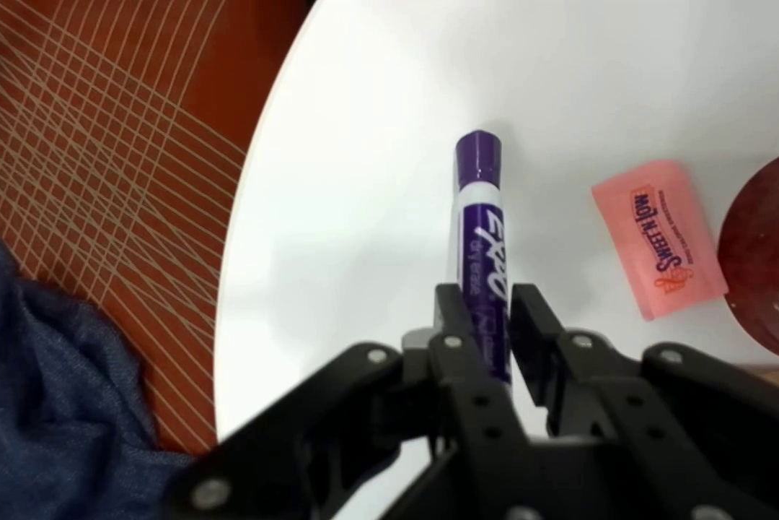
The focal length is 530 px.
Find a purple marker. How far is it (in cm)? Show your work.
Pixel: (479, 251)
Edges: (454, 258), (505, 256)
Size in the image = √((505 - 454)² + (258 - 256)²) = 51 px
Actual size ≈ 1.7 cm
Depth = focal length · actual size / size in the image = 530 · 1.7 / 51 = 17.7 cm
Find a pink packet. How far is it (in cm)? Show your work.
Pixel: (645, 199)
Edges: (634, 169), (690, 305)
Size in the image = √((690 - 634)² + (305 - 169)²) = 147 px
Actual size ≈ 6.1 cm
Depth = focal length · actual size / size in the image = 530 · 6.1 / 147 = 22.0 cm
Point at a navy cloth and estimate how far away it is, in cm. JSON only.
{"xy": [40, 443], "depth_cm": 46.4}
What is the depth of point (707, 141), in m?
0.220
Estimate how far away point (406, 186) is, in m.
0.227
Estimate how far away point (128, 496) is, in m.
0.500
